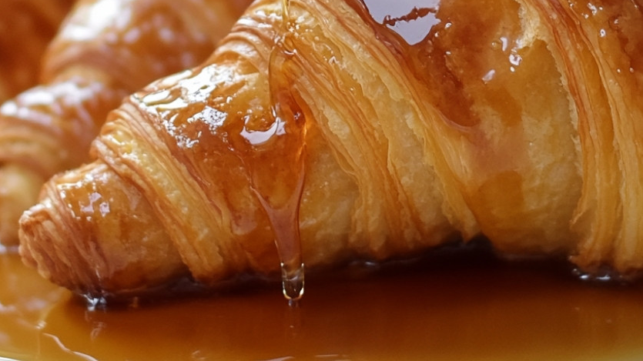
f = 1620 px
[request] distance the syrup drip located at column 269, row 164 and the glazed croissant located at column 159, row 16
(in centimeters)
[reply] 7.4 cm.
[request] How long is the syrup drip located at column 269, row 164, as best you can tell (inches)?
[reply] 1.7 in.
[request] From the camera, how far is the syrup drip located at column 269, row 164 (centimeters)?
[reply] 26.6 cm.
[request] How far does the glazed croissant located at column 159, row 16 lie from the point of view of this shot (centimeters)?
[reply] 33.2 cm.
